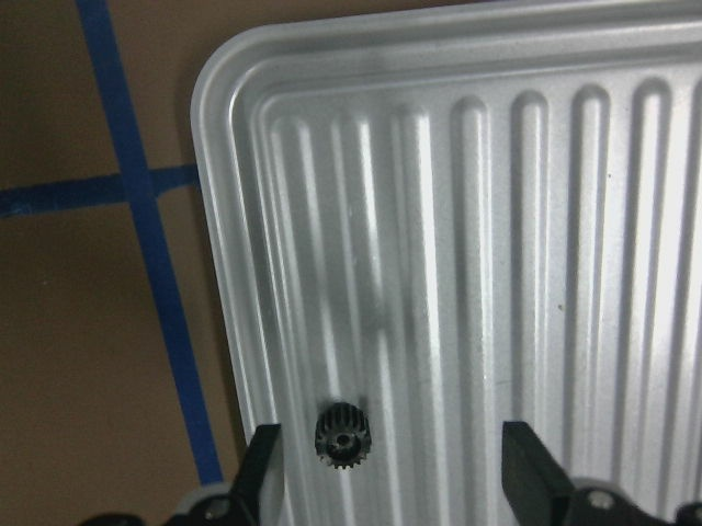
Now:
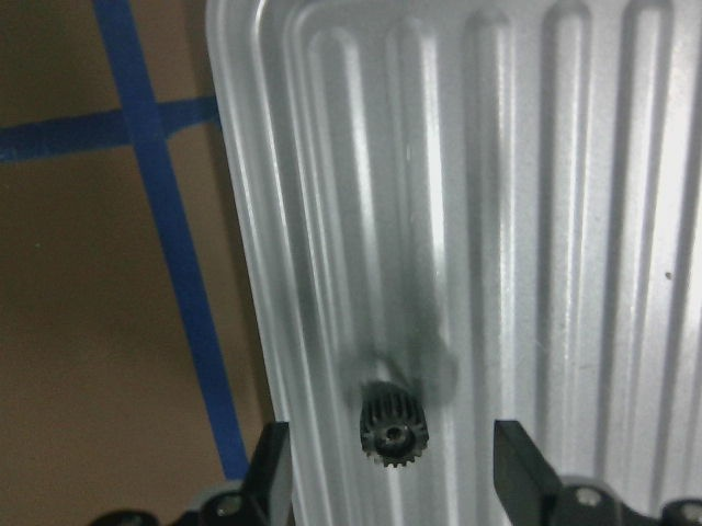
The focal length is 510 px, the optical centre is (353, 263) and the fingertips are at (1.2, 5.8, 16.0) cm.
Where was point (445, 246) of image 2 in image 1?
[383, 283]
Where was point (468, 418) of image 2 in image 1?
[406, 426]
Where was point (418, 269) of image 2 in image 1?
[361, 302]
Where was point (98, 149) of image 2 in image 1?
[99, 204]
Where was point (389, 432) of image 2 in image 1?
[338, 438]
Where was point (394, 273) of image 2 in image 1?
[341, 306]
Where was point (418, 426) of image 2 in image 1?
[362, 433]
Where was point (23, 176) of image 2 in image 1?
[35, 226]
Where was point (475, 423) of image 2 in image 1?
[412, 431]
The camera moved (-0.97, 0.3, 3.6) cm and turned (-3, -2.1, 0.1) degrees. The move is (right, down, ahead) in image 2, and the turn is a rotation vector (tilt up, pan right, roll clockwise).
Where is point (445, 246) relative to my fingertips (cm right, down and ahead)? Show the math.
Match in image 1: (383, 283)
Lens distortion: small
Without the rotation = (383, 283) rotated by (3, 2.1, -0.1) degrees = (402, 256)
Parallax in x = 402 - 445 = -43 px
Pixels from centre = 402 - 353 = 49 px
Depth = (focal length * move right - pixels from centre * move ahead) / parallax = (510 * (-0.97) - 49 * 3.6) / (-43) = (-494.7 - 176.4) / (-43) = -671.1 / (-43) = 15.6 cm
Right of the camera = (x - centre x) * depth / focal length = (445 - 353) * 15.6 / 510 = 2.8 cm
Down from the camera = (y - centre y) * depth / focal length = (246 - 263) * 15.6 / 510 = -0.5 cm
Offset = (right, down, depth) - fingertips = (2.8, -0.5, 15.6) - (1.2, 5.8, 16.0) = (1.6, -6.3, -0.4) cm
Between the fingers? no
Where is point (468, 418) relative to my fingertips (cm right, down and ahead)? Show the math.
Match in image 1: (406, 426)
Lens distortion: small
Without the rotation = (406, 426) rotated by (3, 2.1, -0.1) degrees = (424, 398)
Parallax in x = 424 - 468 = -44 px
Pixels from centre = 424 - 353 = 71 px
Depth = (focal length * move right - pixels from centre * move ahead) / parallax = (510 * (-0.97) - 71 * 3.6) / (-44) = (-494.7 - 255.6) / (-44) = -750.3 / (-44) = 17.1 cm
Right of the camera = (x - centre x) * depth / focal length = (468 - 353) * 17.1 / 510 = 3.9 cm
Down from the camera = (y - centre y) * depth / focal length = (418 - 263) * 17.1 / 510 = 5.2 cm
Offset = (right, down, depth) - fingertips = (3.9, 5.2, 17.1) - (1.2, 5.8, 16.0) = (2.7, -0.6, 1.1) cm
Between the fingers? maybe
